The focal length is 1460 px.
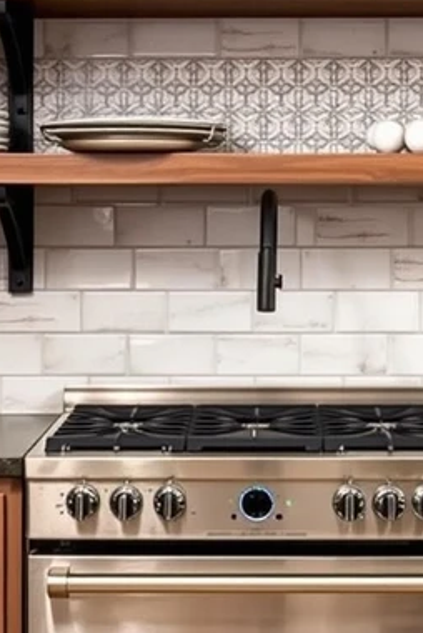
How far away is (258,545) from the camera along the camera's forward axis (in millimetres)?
2800

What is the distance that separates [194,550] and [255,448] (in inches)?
8.8

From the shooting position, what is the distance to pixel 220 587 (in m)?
2.75

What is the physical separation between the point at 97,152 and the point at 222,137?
297mm

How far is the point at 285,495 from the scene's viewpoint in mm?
2769

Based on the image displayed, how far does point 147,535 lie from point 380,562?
440 millimetres

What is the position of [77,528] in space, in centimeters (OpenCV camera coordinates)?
(-25, 40, 280)

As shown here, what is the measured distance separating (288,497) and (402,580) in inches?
10.2

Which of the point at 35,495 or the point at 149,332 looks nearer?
the point at 35,495

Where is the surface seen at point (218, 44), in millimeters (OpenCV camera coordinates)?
(17, -628, 3349)

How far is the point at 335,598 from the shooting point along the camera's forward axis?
2.77 m

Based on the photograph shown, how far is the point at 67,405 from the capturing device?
335 centimetres

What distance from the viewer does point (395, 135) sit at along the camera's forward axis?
3.08 m

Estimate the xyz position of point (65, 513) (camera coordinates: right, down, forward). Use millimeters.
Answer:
(-274, 370, 2792)

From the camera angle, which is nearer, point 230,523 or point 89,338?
point 230,523

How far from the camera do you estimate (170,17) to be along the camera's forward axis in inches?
131

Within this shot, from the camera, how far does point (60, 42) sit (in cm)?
337

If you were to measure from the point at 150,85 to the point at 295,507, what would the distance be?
3.65ft

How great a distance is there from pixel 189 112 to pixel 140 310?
47 centimetres

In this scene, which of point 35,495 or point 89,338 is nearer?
point 35,495

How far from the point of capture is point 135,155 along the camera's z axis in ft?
9.94
